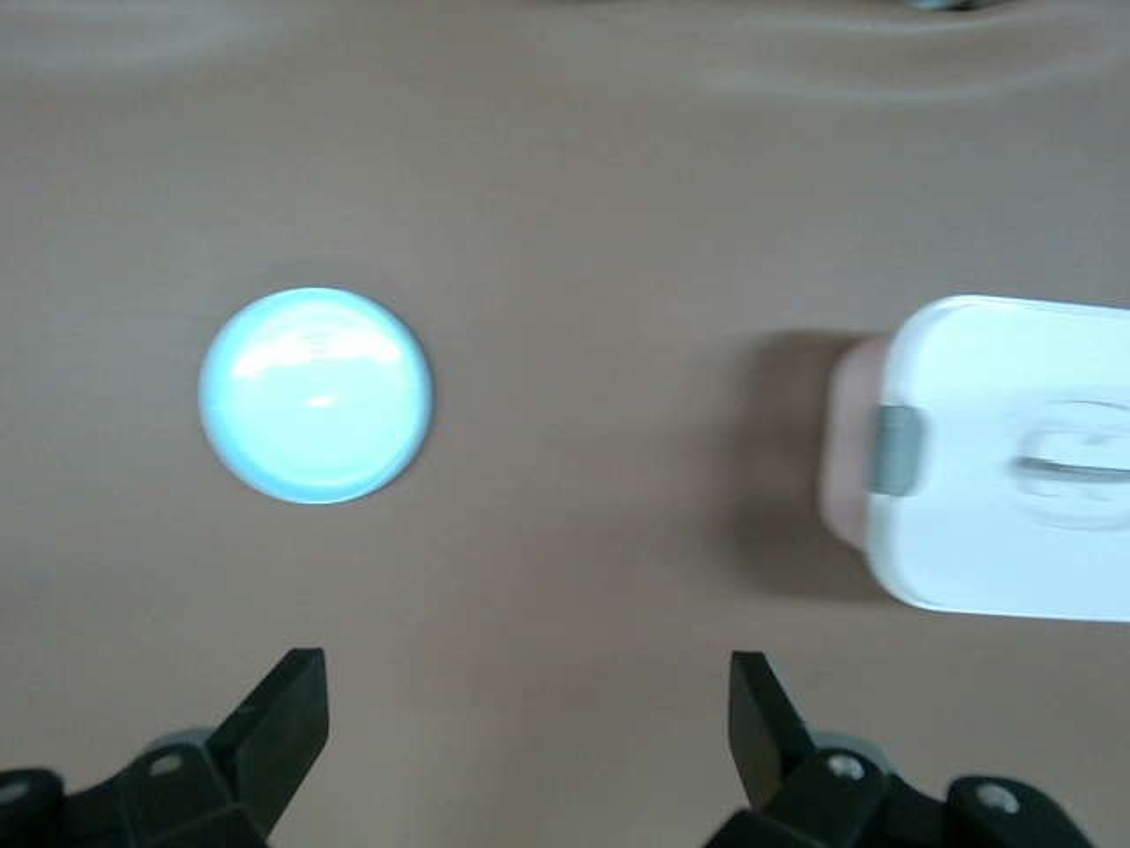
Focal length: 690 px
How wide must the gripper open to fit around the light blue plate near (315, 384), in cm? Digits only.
19.8

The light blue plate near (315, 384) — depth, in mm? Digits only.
601

